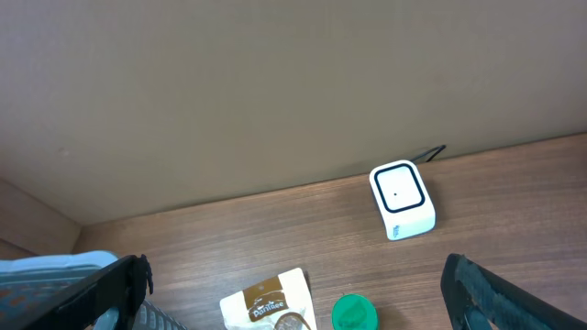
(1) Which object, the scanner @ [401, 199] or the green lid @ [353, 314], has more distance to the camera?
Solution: scanner
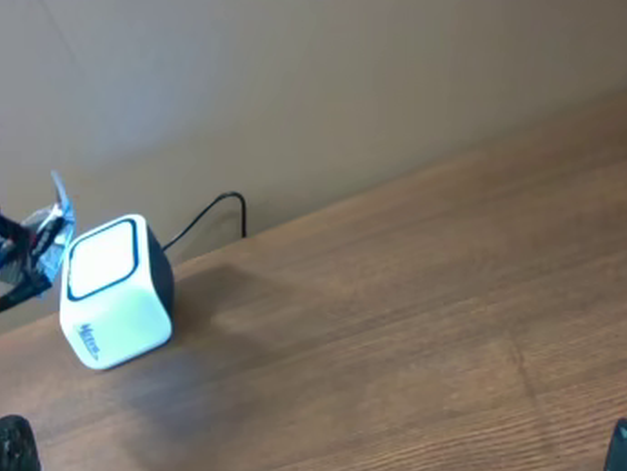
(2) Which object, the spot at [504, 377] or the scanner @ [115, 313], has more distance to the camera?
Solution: scanner @ [115, 313]
